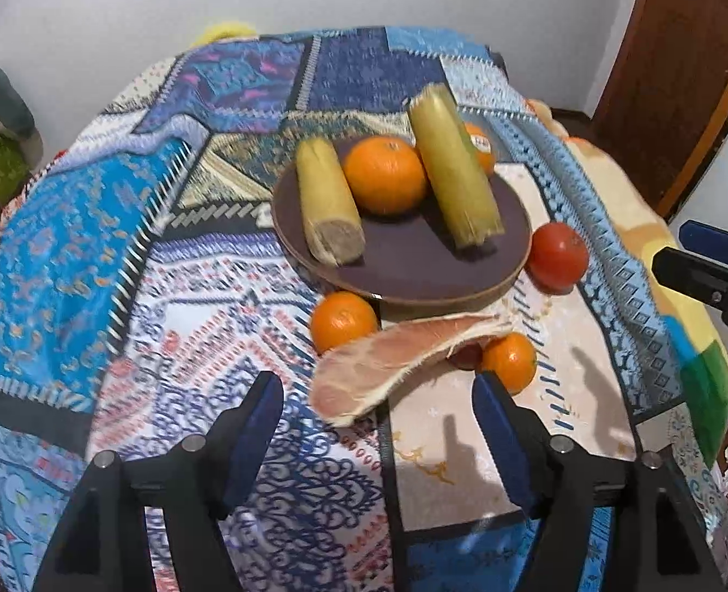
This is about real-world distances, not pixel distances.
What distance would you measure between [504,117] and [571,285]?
0.936 feet

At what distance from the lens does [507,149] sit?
1.053ft

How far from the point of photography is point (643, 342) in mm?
195

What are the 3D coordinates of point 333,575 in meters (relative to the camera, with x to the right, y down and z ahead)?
(-0.015, 0.125, 0.111)

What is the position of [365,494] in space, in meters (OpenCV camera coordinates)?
(0.000, 0.095, 0.140)

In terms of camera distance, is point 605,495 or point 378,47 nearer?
point 605,495

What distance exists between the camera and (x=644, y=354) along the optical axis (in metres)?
0.19

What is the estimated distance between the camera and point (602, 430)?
0.16 meters

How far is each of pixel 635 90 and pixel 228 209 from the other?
2.20 meters

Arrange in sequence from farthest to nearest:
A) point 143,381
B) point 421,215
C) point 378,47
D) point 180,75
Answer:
1. point 378,47
2. point 180,75
3. point 421,215
4. point 143,381

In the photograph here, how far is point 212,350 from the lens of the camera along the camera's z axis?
0.18 meters

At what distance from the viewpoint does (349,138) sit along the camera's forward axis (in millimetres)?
275

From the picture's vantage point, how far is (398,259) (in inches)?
8.64

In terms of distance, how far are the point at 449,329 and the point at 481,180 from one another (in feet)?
0.35

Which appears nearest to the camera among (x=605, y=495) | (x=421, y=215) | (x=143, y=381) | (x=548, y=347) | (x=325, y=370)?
(x=605, y=495)

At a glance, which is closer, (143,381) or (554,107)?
(143,381)

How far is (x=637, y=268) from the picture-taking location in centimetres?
23.4

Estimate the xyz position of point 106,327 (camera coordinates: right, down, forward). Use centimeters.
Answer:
(-17.2, 2.1, 17.4)

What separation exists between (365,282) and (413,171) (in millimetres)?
86

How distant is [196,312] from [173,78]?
370mm

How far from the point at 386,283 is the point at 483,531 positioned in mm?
149

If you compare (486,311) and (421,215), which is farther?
(421,215)

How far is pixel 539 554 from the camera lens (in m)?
0.04
